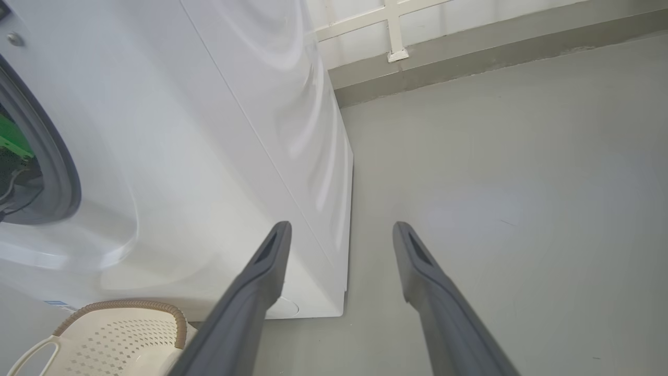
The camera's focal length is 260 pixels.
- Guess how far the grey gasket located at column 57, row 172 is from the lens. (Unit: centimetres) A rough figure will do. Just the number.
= 22
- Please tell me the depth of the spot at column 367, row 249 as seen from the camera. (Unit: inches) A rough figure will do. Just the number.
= 18
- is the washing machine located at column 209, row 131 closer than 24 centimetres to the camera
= Yes
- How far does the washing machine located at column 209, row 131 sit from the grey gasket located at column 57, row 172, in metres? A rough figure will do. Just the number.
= 0.18
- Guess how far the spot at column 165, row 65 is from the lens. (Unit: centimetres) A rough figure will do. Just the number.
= 14
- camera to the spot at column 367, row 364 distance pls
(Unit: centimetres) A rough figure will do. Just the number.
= 33
